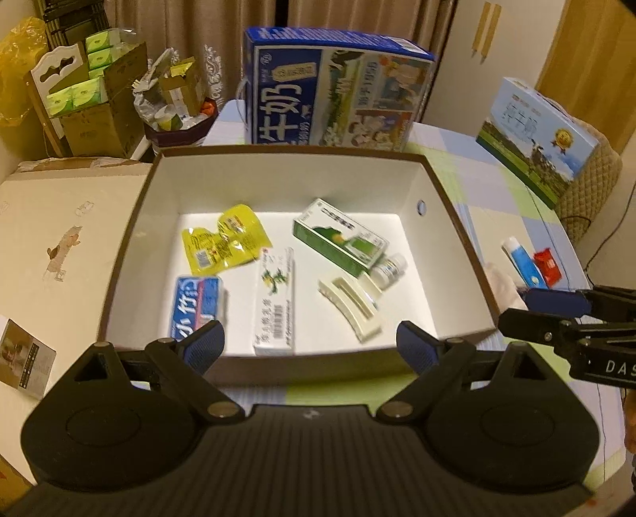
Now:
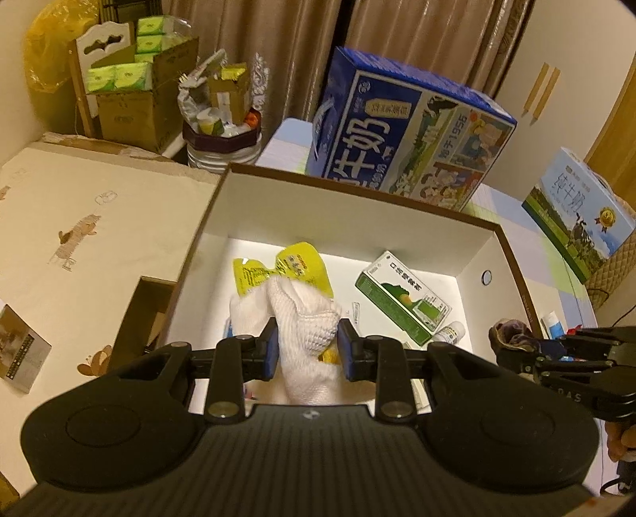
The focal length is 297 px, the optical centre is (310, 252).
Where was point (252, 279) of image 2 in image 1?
[198, 244]
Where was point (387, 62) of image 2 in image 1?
[290, 32]
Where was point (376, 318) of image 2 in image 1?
[315, 260]
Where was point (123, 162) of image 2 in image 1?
[93, 173]
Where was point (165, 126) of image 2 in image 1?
[127, 131]
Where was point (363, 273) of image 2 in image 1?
[295, 221]
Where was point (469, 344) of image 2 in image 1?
[417, 276]
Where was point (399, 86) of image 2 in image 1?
[299, 49]
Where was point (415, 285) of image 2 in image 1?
[348, 225]
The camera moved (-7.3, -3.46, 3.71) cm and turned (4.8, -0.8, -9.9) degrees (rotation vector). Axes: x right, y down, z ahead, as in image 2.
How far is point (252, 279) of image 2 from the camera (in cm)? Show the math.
Match in image 1: (198, 244)
Lens distortion: too large to triangulate
Depth ≈ 33.1 cm
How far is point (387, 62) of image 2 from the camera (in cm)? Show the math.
Match in image 1: (290, 32)
Lens distortion: too large to triangulate
Depth ≈ 32.0 cm
